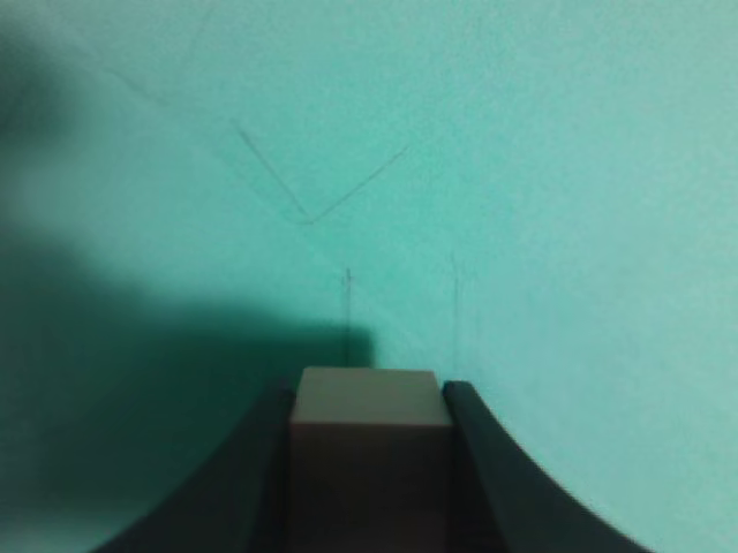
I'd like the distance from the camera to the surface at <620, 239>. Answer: Approx. 143 mm.
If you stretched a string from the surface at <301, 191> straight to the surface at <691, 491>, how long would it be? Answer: Approx. 134 mm.
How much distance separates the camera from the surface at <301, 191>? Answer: Approx. 148 mm.
